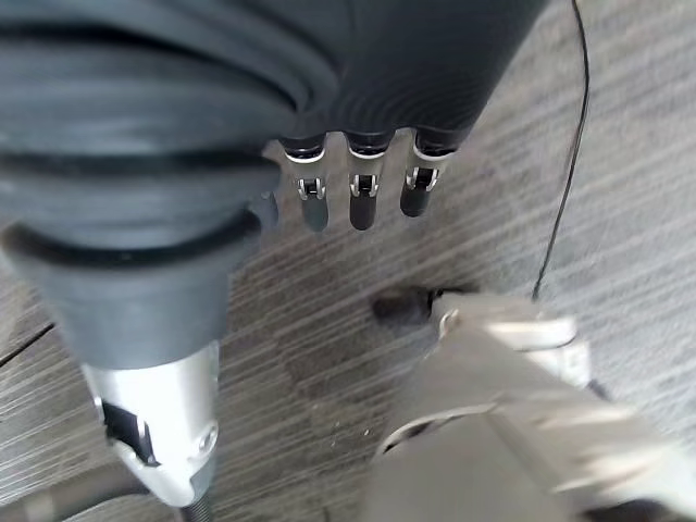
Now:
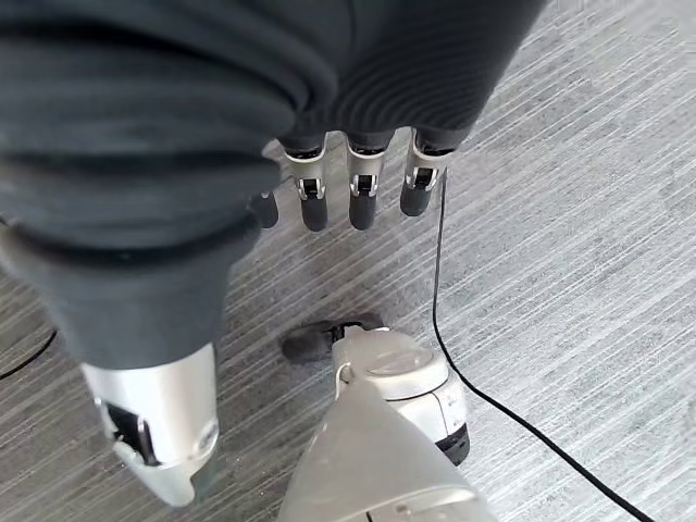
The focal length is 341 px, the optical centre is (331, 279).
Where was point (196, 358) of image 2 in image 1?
on the gripper
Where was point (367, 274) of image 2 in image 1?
[472, 243]
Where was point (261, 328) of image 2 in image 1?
[354, 285]
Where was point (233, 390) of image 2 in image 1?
[319, 340]
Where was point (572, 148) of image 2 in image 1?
out of view
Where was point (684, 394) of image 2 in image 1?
out of view
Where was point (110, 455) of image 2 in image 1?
hidden
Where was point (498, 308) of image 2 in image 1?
[619, 298]
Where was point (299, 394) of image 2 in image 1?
[383, 355]
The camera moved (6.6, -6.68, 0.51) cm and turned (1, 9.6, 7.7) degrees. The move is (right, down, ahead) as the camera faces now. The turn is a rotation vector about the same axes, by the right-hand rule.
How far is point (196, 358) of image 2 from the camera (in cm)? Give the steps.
Match in image 1: it moves with the camera, so can't triangulate
Estimated depth ≈ 6.2 cm
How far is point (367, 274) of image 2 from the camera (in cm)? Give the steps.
Match in image 1: (472, 243)
Lens distortion: small
Corrected for the turn = (472, 243) rotated by (-1, -9.6, -7.7) degrees = (404, 237)
Parallax in x = 404 − 367 = 37 px
Pixels from centre = 404 − 331 = 73 px
Depth = (focal length × move right − pixels from centre × move ahead) / parallax = (341 × 6.6 − 73 × 0.51) / 37 = (2250.6 − 37.23) / 37 = 2213.37 / 37 = 59.8 cm
